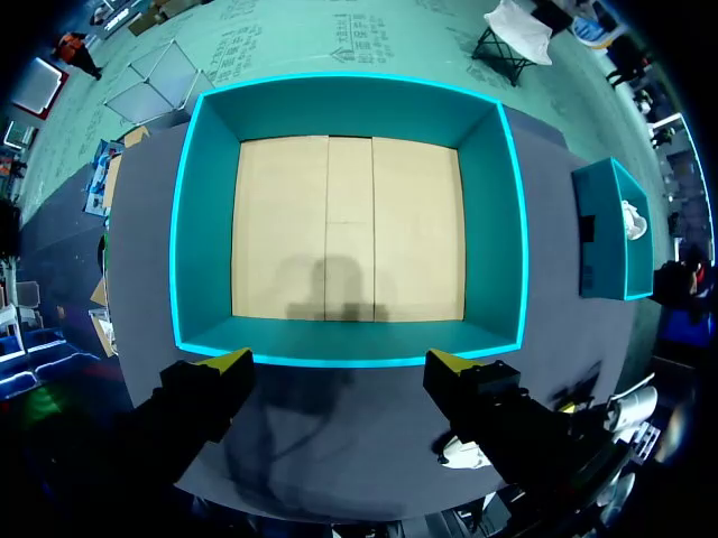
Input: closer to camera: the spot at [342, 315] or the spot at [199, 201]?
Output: The spot at [199, 201].
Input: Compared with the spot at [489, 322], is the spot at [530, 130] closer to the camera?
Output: No.
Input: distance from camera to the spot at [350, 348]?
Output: 22.7 centimetres.
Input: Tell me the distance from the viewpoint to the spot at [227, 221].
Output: 30.7 centimetres.
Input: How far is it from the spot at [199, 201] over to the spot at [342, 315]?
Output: 24.3 centimetres.
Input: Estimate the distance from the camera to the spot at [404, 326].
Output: 30.7 centimetres.
